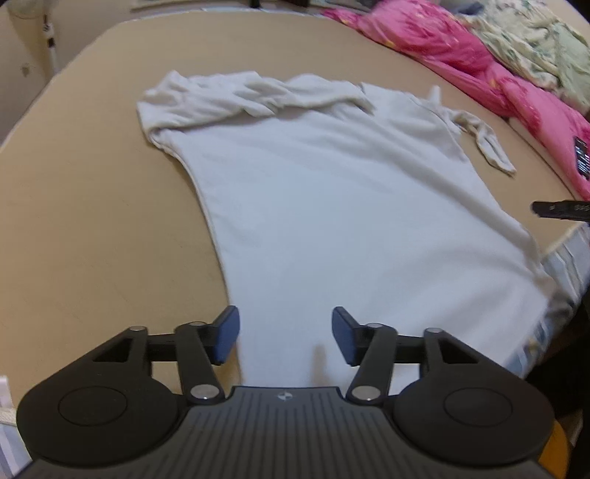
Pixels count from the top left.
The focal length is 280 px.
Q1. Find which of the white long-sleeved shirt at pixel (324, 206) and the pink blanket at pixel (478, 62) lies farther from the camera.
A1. The pink blanket is the farther one.

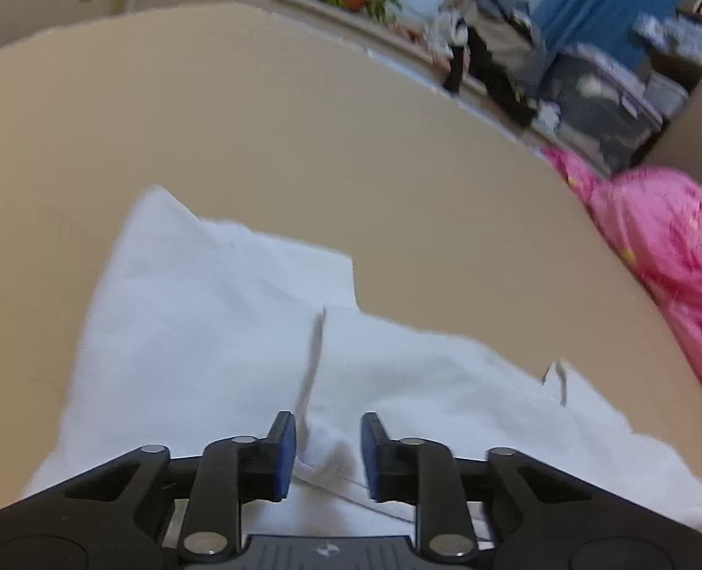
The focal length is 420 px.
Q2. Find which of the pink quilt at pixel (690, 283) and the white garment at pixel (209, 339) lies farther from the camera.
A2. The pink quilt is the farther one.

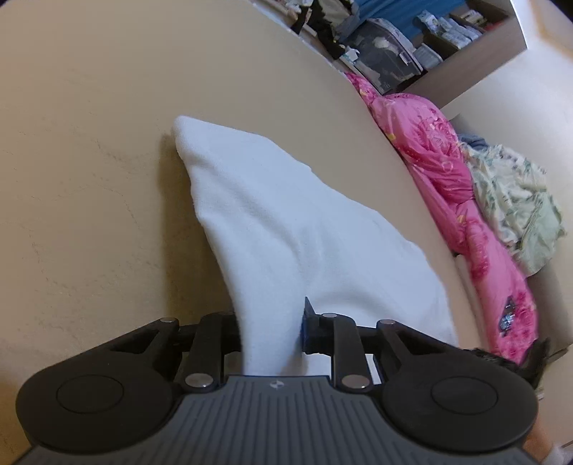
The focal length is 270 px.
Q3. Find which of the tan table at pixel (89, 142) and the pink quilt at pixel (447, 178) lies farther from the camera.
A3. The pink quilt is the farther one.

